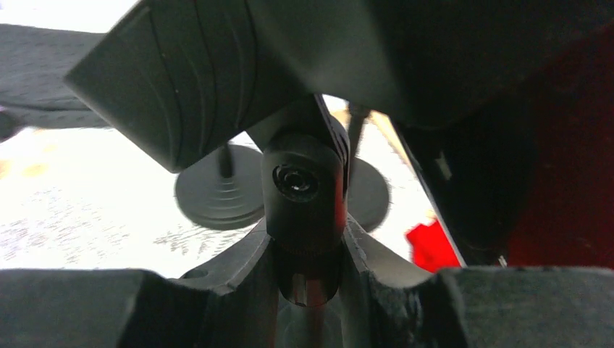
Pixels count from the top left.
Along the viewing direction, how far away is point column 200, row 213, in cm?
The depth is 30.2 cm.

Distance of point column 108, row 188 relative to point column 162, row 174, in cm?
I get 5.4 cm.

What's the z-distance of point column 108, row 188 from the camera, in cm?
Roughly 32.9 cm from the viewpoint.

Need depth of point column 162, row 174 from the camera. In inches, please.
About 13.8 in.

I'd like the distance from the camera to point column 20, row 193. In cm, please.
31.5 cm or so.

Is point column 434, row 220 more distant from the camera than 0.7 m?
No

